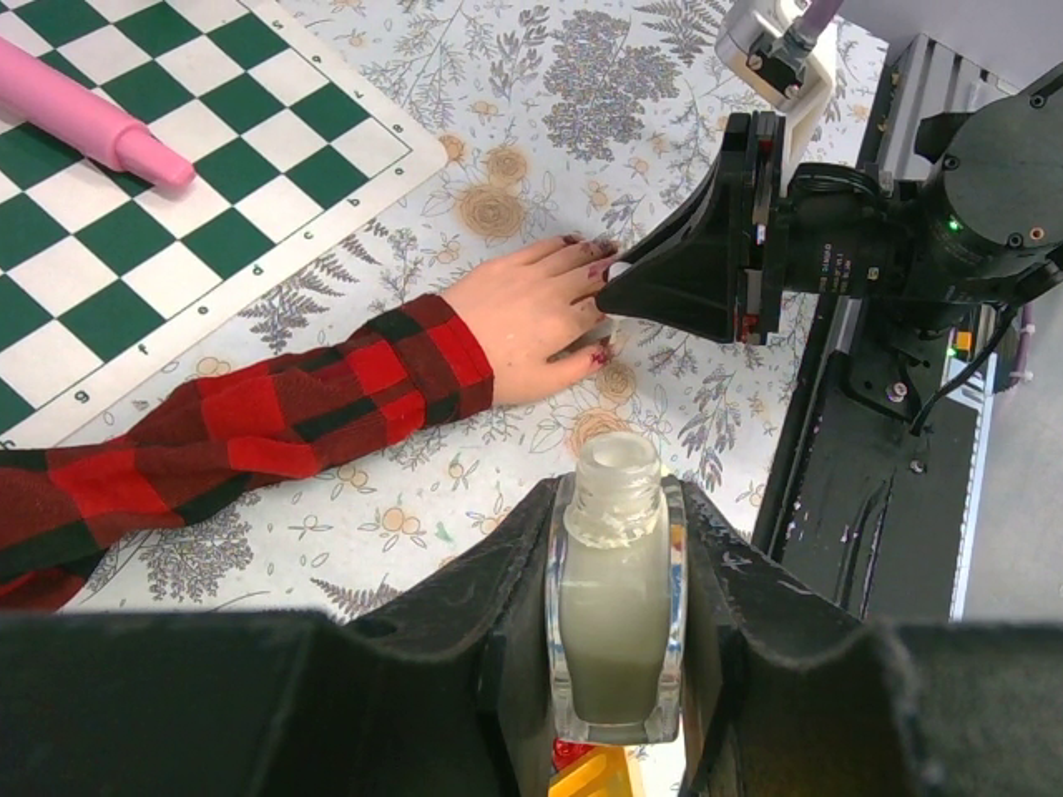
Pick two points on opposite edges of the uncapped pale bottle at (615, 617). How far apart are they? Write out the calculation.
Physical size: about 4.8 cm
Opposite edges: (615, 432), (615, 744)
Size in the image = 744 - 432 = 312 px
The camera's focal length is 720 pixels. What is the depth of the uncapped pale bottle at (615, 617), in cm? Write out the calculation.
Depth = focal length * physical size / size in the image = 720 * 4.8 / 312 = 11.1 cm
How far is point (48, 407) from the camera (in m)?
0.36
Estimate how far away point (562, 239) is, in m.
0.46
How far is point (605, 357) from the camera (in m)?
0.45
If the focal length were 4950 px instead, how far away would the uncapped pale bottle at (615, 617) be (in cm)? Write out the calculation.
Depth = focal length * physical size / size in the image = 4950 * 4.8 / 312 = 76.2 cm
